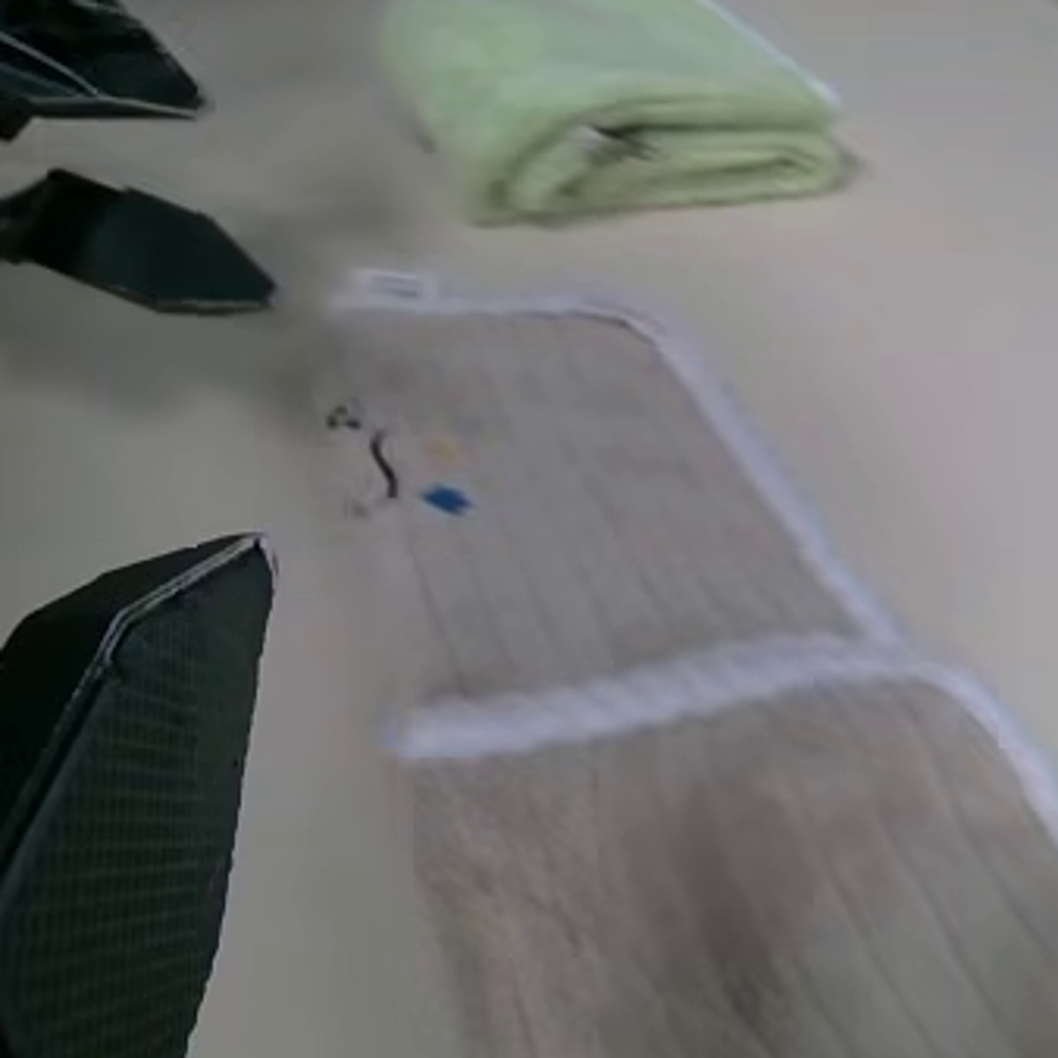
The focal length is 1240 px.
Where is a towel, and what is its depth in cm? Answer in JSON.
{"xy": [574, 92], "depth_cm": 41.7}
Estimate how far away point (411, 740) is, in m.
0.249
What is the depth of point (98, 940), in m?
0.067
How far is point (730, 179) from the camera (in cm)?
46.0
